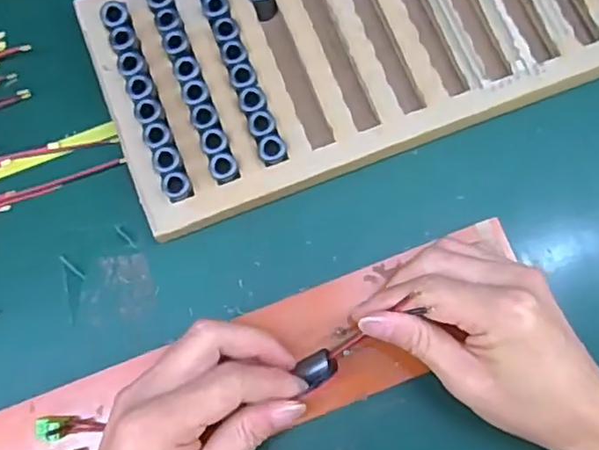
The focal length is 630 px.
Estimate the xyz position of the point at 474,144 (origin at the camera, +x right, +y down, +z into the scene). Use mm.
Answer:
(113, -52, 395)

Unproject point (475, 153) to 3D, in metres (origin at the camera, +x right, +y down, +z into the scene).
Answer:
(0.113, -0.046, 0.397)

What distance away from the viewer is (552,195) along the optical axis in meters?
0.407

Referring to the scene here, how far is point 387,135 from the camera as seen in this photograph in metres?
0.387

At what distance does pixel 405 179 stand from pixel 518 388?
0.144 meters

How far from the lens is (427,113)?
0.388 m

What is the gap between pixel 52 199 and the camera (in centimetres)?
41.9

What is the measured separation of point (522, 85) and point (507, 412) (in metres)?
0.200

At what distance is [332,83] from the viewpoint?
1.307 ft

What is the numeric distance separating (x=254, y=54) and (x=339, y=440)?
9.74 inches

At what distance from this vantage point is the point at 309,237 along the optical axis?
0.402 metres

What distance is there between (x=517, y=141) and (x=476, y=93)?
43 mm

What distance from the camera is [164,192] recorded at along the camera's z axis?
387 mm

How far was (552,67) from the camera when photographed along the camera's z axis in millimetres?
392

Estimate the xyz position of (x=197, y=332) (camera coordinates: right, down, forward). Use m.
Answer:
(-0.053, 0.056, 0.332)

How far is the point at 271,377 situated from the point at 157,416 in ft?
0.200

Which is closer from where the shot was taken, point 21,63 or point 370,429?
point 370,429

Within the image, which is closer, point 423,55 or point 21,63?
point 423,55

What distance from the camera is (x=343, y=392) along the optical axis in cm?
37.9

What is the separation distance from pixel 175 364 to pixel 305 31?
0.223 metres
